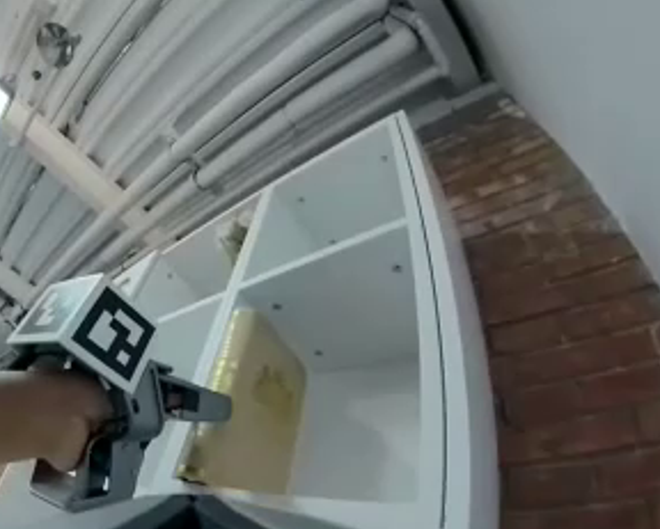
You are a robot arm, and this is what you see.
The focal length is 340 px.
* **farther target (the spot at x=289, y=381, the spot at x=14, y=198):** The spot at x=14, y=198
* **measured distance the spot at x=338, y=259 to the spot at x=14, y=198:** 9.9 feet
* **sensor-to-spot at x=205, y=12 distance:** 4.5 feet
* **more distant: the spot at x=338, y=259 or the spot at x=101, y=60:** The spot at x=101, y=60
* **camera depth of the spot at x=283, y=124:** 4.4 feet
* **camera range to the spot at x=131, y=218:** 5.7 feet
